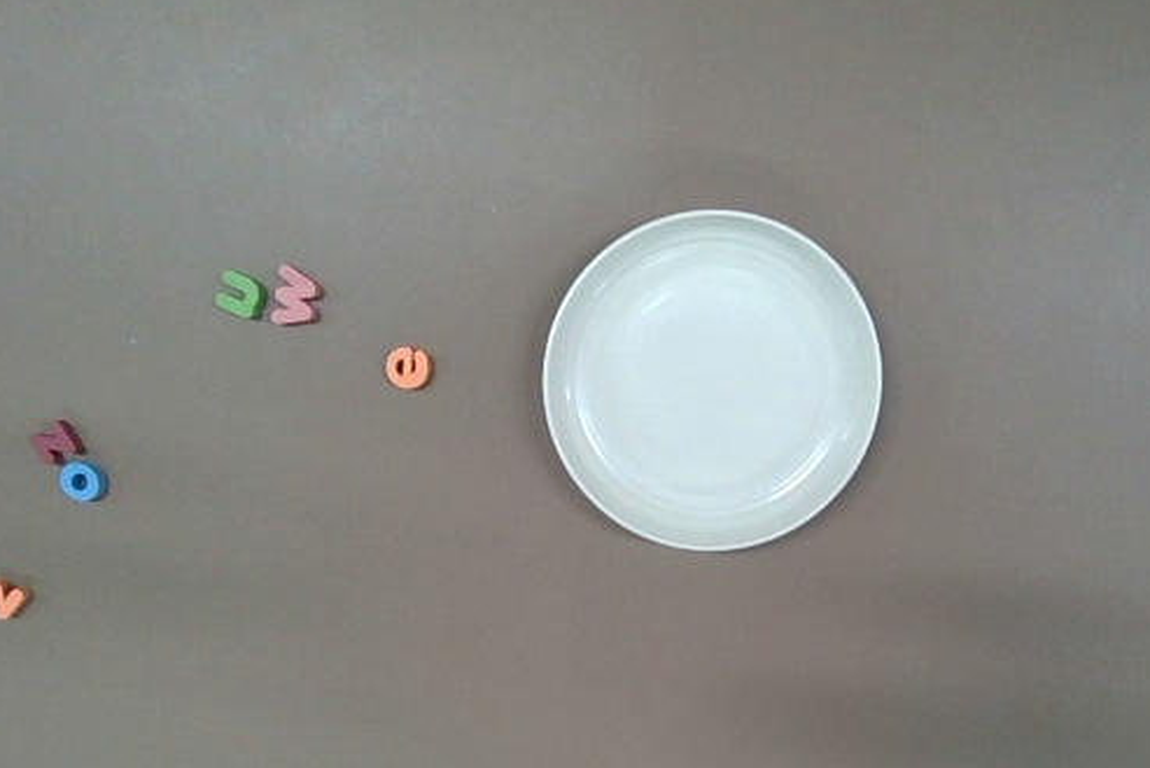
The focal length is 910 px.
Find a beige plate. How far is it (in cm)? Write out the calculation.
Location: (712, 376)
Opposite edges: (712, 211), (712, 552)
Span in the image = 552 - 211 = 341 px
True span: about 20.0 cm
Depth = focal length * true span / span in the image = 910 * 20.0 / 341 = 53.4 cm
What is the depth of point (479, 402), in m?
0.56
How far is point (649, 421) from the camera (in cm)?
55.3
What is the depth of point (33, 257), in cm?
54.7
